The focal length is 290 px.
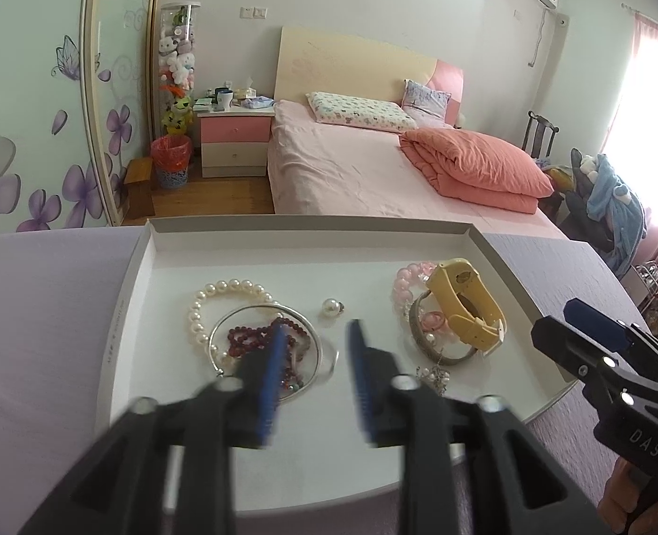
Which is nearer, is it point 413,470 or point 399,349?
point 413,470

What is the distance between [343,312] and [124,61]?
5.702 feet

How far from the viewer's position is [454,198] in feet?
3.778

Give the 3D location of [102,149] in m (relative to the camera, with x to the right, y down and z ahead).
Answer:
(-1.040, -0.536, 0.944)

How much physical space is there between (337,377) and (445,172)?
3.850ft

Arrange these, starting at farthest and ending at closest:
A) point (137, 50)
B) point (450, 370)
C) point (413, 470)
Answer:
point (137, 50) → point (450, 370) → point (413, 470)

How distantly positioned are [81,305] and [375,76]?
2.173 metres

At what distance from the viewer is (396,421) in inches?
2.69

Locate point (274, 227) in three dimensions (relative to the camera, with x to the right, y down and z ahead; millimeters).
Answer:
(-47, -34, 242)

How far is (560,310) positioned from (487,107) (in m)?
2.703

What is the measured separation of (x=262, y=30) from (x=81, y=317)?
79.93 inches

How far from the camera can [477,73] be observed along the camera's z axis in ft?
6.114

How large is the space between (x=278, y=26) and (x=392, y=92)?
0.962 meters

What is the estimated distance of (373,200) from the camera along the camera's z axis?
0.975m

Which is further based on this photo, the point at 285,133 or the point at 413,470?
the point at 285,133

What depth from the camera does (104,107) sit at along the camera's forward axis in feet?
2.936

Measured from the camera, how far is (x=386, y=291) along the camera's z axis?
0.241m

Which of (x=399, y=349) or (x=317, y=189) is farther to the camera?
(x=317, y=189)

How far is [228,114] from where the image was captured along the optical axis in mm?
1462

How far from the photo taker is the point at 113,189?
3.784ft

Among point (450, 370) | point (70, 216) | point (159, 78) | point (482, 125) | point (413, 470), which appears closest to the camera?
point (413, 470)

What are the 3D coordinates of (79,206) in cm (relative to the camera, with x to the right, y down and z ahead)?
(-105.2, -25.0, 86.1)

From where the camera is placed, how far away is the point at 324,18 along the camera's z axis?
1412mm
